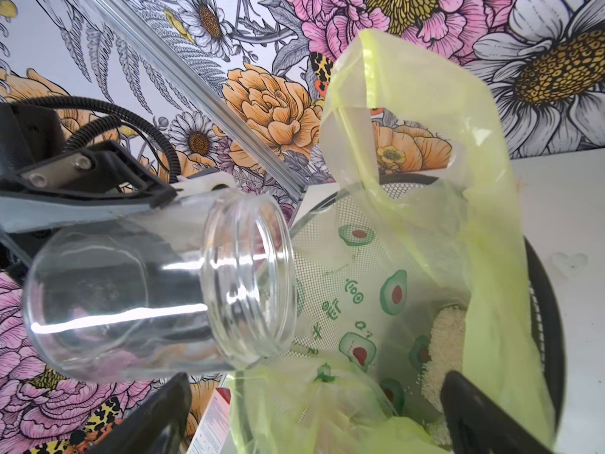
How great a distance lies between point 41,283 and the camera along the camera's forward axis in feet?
0.359

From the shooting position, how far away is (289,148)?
696 millimetres

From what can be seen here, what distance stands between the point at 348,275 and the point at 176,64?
577 millimetres

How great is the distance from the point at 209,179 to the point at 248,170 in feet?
1.697

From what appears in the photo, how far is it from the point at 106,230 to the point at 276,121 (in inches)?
21.98

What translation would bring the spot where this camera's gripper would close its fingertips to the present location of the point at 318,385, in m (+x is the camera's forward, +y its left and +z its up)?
(0.169, -0.012, -0.102)

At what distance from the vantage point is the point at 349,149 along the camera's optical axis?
0.201 metres

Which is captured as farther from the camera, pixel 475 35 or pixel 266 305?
pixel 475 35

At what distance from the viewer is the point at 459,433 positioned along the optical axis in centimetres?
7.8

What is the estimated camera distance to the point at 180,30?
1.691 feet

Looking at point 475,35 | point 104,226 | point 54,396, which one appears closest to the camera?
point 104,226

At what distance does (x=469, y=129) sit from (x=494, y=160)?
0.019 m

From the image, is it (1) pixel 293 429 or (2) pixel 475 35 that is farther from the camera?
(2) pixel 475 35

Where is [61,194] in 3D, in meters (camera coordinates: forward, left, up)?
(0.123, 0.109, 0.014)

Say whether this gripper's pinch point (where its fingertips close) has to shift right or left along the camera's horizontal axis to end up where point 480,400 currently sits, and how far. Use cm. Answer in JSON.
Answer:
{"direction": "right", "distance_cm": 4.8}

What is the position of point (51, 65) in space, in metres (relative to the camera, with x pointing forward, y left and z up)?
(0.475, 0.431, 0.260)

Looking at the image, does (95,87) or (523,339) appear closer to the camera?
(523,339)

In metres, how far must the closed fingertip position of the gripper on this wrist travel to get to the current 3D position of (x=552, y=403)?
0.098

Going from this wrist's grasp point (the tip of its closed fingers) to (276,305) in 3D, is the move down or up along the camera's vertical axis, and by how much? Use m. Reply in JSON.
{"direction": "up", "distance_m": 0.021}

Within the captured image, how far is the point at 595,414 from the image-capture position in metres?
0.239

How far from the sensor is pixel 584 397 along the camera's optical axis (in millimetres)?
249

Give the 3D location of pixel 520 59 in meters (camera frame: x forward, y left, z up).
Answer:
(0.313, -0.275, 0.196)

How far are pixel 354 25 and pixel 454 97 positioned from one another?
12.46 inches

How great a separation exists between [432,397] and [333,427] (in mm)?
178

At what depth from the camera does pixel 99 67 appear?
517mm

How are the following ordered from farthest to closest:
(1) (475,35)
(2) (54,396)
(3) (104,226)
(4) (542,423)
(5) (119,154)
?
(2) (54,396) > (1) (475,35) > (5) (119,154) > (3) (104,226) > (4) (542,423)

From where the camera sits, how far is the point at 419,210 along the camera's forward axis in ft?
0.656
